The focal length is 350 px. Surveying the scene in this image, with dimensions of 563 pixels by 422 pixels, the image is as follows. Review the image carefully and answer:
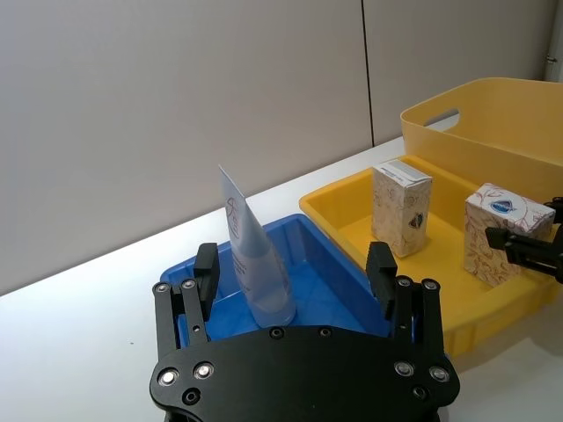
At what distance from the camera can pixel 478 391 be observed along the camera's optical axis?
27.9 centimetres

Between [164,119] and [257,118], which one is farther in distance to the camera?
[257,118]

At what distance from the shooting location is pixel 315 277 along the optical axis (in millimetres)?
416

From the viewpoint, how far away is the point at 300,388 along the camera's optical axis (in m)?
0.104

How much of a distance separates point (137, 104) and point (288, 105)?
0.224 meters

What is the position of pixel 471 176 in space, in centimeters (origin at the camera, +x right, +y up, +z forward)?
(22.1, 4.1, 40.0)

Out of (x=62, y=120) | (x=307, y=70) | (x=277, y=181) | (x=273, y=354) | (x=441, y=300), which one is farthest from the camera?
(x=277, y=181)

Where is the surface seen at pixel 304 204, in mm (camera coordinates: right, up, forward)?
(29, 9, 428)

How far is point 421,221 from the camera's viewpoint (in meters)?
0.392

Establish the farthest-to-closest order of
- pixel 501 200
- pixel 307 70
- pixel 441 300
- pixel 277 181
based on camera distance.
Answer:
pixel 277 181 → pixel 307 70 → pixel 441 300 → pixel 501 200

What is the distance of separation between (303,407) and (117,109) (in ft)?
1.440

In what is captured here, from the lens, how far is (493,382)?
0.282 metres

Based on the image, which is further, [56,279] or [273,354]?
[56,279]

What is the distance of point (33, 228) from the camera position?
18.16 inches

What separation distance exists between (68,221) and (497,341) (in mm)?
531

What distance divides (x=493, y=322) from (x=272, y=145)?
399mm

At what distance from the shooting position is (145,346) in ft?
1.239

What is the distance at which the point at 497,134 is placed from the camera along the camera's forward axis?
1.728ft

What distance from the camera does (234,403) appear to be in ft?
0.329

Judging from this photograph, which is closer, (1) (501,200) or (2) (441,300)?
(1) (501,200)

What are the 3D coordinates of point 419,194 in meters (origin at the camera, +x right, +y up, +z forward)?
(0.148, 0.018, 0.371)

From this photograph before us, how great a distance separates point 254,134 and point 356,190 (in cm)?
18.9

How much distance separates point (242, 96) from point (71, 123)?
8.82 inches
